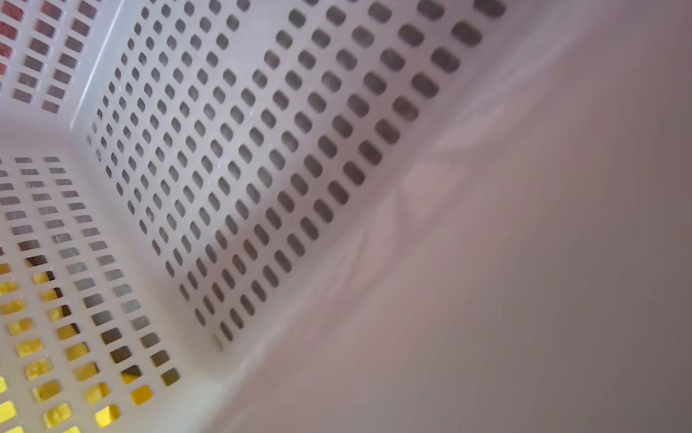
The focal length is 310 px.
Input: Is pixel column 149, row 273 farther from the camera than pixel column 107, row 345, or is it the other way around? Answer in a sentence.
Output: Seen from the camera, of pixel column 149, row 273 and pixel column 107, row 345 the further one is pixel column 149, row 273.
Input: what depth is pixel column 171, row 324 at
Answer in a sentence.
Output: The photo places pixel column 171, row 324 at a depth of 158 mm.
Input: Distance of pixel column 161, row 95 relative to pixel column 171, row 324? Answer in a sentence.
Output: Taking depth into account, pixel column 171, row 324 and pixel column 161, row 95 are 119 mm apart.
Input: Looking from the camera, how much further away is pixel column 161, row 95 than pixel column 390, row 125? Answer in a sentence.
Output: Compared with pixel column 390, row 125, pixel column 161, row 95 is farther from the lens by 40 mm.
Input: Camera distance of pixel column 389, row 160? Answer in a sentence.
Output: In this image, the depth of pixel column 389, row 160 is roughly 122 mm.
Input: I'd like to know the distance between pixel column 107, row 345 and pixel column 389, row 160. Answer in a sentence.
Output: A straight line from pixel column 107, row 345 to pixel column 389, row 160 would be 157 mm long.
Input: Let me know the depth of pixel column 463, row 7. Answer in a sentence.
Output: The photo places pixel column 463, row 7 at a depth of 114 mm.
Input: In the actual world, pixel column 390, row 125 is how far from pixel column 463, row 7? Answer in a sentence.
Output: The Euclidean distance from pixel column 390, row 125 to pixel column 463, row 7 measures 42 mm.
